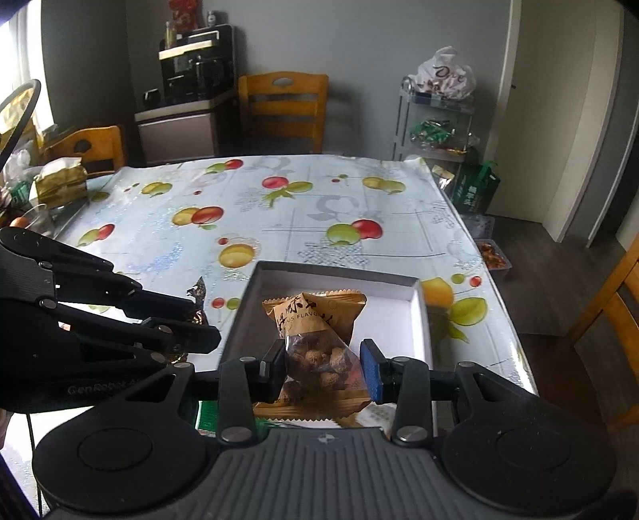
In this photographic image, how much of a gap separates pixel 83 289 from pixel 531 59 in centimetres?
209.8

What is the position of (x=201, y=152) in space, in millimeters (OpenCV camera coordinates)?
(-552, -543, 1158)

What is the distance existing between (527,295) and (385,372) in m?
1.722

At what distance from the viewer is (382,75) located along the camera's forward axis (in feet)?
3.946

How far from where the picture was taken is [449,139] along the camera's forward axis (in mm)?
1256

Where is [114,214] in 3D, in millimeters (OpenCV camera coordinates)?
(-461, -132, 516)

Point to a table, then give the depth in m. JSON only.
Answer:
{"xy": [279, 208], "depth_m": 0.515}

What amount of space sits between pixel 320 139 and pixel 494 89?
100.2 cm

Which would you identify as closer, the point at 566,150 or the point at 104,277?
the point at 104,277

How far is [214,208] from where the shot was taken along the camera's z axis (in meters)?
0.519

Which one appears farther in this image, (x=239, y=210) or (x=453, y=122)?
(x=453, y=122)

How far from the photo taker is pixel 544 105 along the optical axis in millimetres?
1288

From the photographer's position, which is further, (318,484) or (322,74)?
(322,74)

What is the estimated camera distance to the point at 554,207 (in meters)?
1.789

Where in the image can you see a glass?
(36, 218)

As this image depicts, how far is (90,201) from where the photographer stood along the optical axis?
55.0cm

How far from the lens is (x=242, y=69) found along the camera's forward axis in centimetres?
119.2

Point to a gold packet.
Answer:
[60,182]

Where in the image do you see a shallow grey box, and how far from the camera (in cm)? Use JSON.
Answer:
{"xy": [424, 315], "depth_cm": 30.6}

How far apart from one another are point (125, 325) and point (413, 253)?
39.4 centimetres

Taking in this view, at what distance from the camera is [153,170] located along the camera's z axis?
26.30 inches
